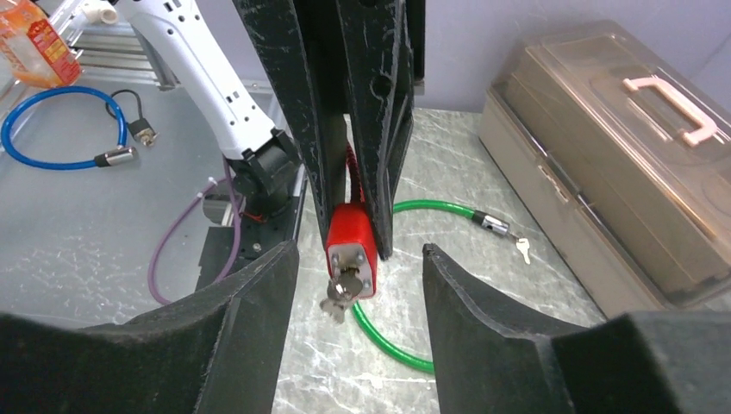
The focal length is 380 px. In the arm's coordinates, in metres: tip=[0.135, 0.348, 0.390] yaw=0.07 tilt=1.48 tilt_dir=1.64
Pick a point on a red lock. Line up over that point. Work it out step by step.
Red lock: pixel (351, 250)
Where the gripper would land: (357, 254)
Error right in the image ≈ -0.003 m
Error up in the image ≈ 0.001 m
Image right, in the arm's axes = (cos(yaw), sin(yaw)) = (cos(0.07), sin(0.07)) = (0.998, 0.070)
Image up, in the arm's axes = (-sin(yaw), cos(yaw)) = (-0.070, 0.998)
Move = error right · image right + error up · image up = -0.003 · (0.998, 0.070) + 0.001 · (-0.070, 0.998) = (-0.003, 0.001) m
New position = tip + move = (0.135, 0.348) + (-0.003, 0.001) = (0.132, 0.349) m
Distance to move = √((-0.003)² + 0.001²) = 0.003 m
Lined up to begin with (within 0.02 m)? 0.003 < 0.02, so yes
